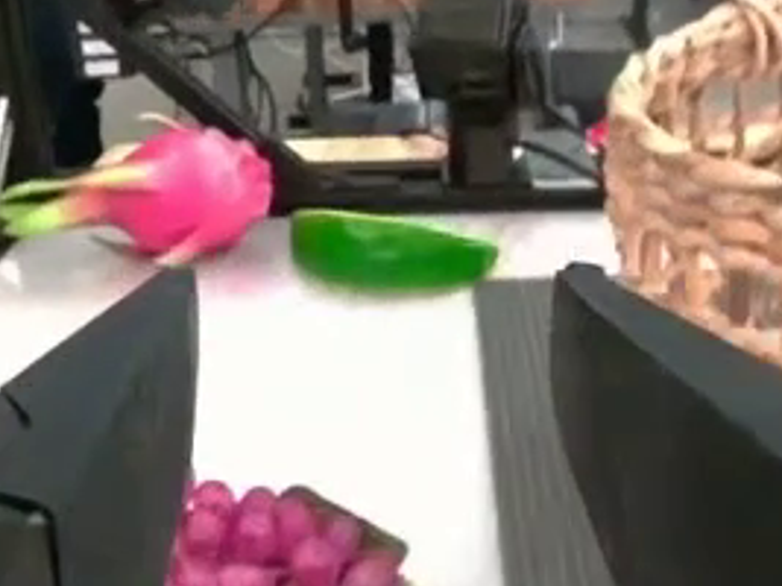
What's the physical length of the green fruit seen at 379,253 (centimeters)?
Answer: 13.6 centimeters
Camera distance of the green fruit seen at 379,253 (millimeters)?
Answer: 617 millimeters
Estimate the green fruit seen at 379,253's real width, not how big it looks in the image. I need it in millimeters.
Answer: 48 millimeters
